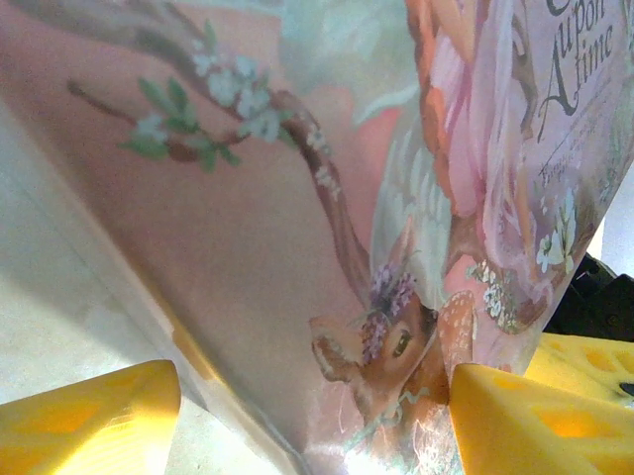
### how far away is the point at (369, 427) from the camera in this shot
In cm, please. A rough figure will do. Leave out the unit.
7

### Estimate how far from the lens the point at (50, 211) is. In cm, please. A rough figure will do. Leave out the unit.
10

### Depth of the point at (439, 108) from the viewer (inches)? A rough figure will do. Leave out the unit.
3

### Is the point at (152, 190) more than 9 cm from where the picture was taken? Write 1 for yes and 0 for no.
0

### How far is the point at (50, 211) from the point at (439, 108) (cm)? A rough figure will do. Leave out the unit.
10

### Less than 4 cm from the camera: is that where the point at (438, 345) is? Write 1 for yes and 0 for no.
0

